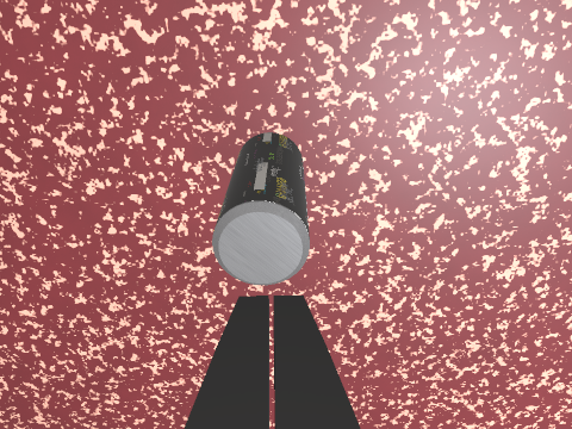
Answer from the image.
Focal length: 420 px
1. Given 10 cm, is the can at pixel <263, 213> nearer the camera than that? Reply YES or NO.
NO.
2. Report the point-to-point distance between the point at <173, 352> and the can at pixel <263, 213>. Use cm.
Approximately 29.0 cm.
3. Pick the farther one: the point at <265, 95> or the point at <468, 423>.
The point at <468, 423>.
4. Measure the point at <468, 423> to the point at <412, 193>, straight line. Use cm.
Approximately 30.9 cm.
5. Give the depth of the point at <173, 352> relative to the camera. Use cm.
Approximately 43.9 cm.
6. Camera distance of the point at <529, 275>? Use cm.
Approximately 39.1 cm.
